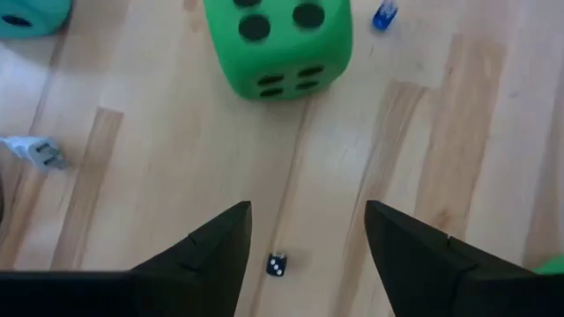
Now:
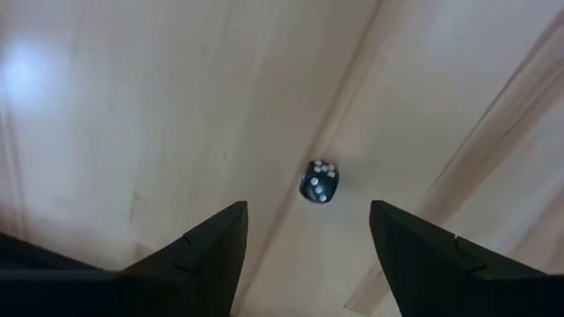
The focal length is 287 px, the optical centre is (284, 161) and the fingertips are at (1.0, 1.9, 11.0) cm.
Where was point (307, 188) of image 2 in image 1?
[269, 267]
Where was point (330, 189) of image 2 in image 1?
[282, 266]
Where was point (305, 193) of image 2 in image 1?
[268, 271]
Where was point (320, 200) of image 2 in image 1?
[277, 273]
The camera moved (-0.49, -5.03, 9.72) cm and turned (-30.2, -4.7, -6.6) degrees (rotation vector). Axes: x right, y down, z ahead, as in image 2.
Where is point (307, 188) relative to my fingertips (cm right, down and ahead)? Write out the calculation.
Same point in image 1: (269, 267)
Lens distortion: small
With the camera's turn undone = (269, 267) rotated by (30.2, 4.7, 6.6) degrees = (290, 110)
Shift in y = 110 - 188 = -78 px
Pixels from centre = 110 - 161 = -51 px
Depth = (focal length * move down - pixels from centre * move ahead) / shift = (287 * (-5.03) - (-51) * 9.72) / (-78) = (-1443.61 - (-495.72)) / (-78) = -947.89 / (-78) = 12.2 cm
Right of the camera = (x - centre x) * depth / focal length = (307 - 284) * 12.2 / 287 = 1.0 cm
Down from the camera = (y - centre y) * depth / focal length = (188 - 161) * 12.2 / 287 = 1.1 cm
Offset = (right, down, depth) - fingertips = (1.0, 1.1, 12.2) - (1.0, 1.9, 11.0) = (0.0, -0.8, 1.2) cm
If I closed now, would that point be between the fingertips? maybe
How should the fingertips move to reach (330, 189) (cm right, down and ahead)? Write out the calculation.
Same point in image 1: (282, 266)
Lens distortion: small
With the camera's turn undone = (282, 266) rotated by (30.2, 4.7, 6.6) degrees = (303, 111)
Shift in y = 111 - 189 = -78 px
Pixels from centre = 111 - 161 = -50 px
Depth = (focal length * move down - pixels from centre * move ahead) / shift = (287 * (-5.03) - (-50) * 9.72) / (-78) = (-1443.61 - (-486)) / (-78) = -957.61 / (-78) = 12.3 cm
Right of the camera = (x - centre x) * depth / focal length = (330 - 284) * 12.3 / 287 = 2.0 cm
Down from the camera = (y - centre y) * depth / focal length = (189 - 161) * 12.3 / 287 = 1.2 cm
Offset = (right, down, depth) - fingertips = (2.0, 1.2, 12.3) - (1.0, 1.9, 11.0) = (1.0, -0.7, 1.3) cm
If I closed now, would that point be between the fingertips? maybe
